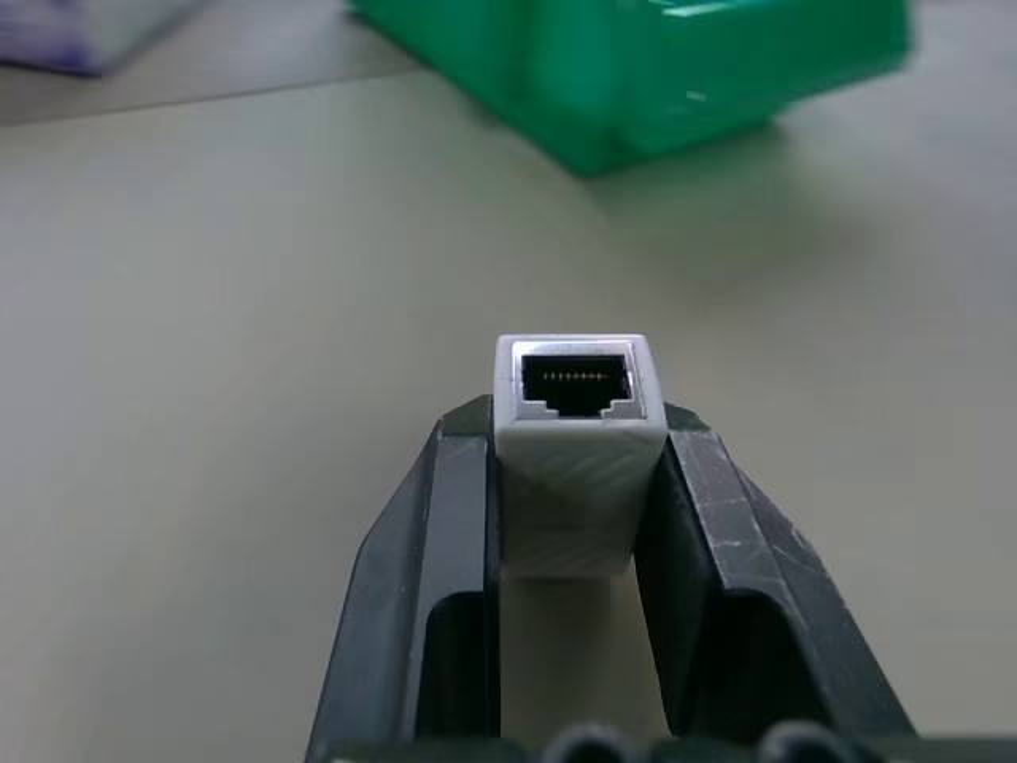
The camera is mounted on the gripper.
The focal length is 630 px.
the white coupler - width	1.9 cm
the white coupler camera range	7.4 cm
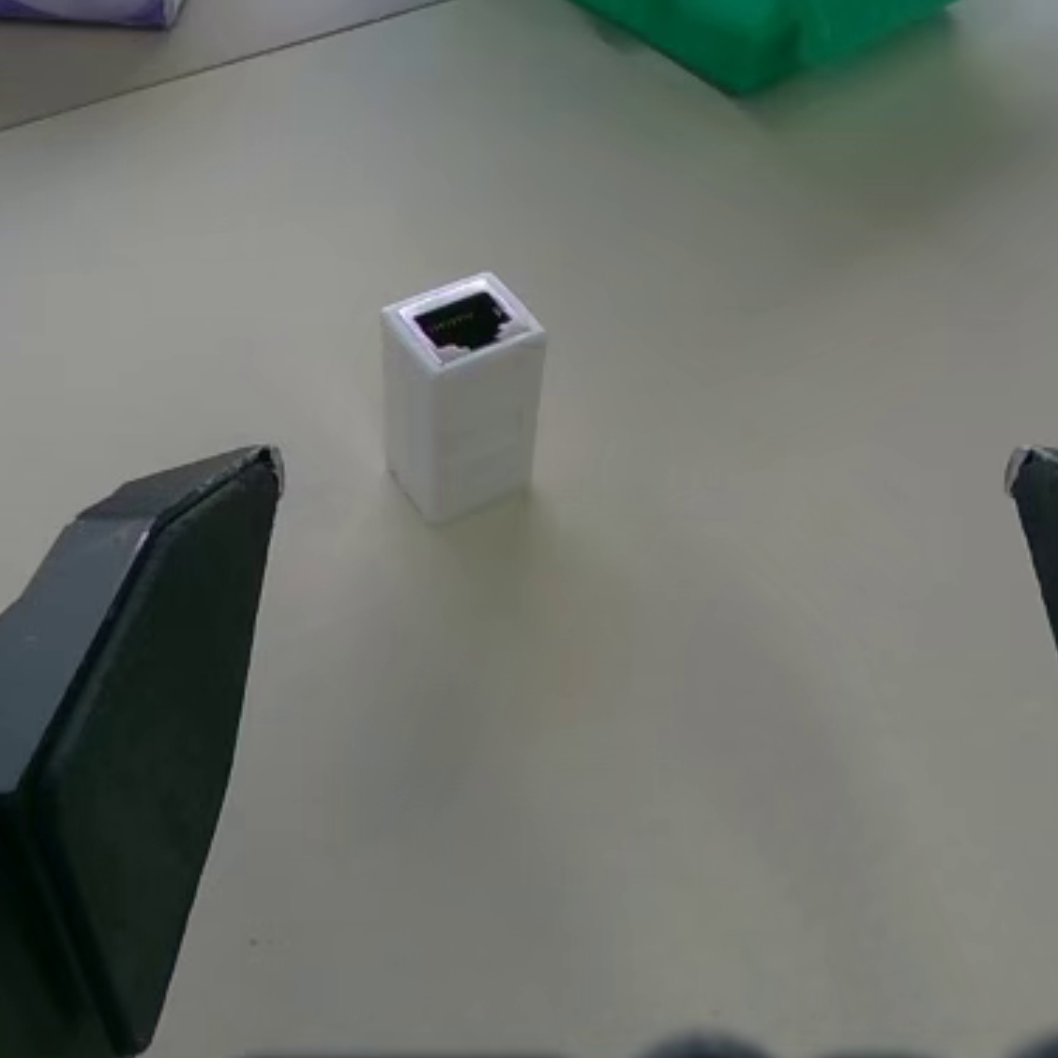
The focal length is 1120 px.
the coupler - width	2.5 cm
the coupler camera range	16.9 cm
